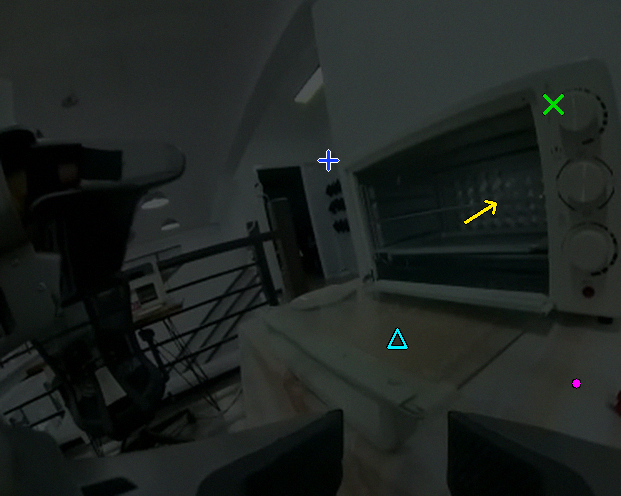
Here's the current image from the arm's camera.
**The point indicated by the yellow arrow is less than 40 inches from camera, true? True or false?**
True

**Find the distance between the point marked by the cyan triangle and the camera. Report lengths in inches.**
11.3 inches

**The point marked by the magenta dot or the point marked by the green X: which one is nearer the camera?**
The point marked by the magenta dot

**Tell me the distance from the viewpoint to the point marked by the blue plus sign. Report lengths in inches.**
196.3 inches

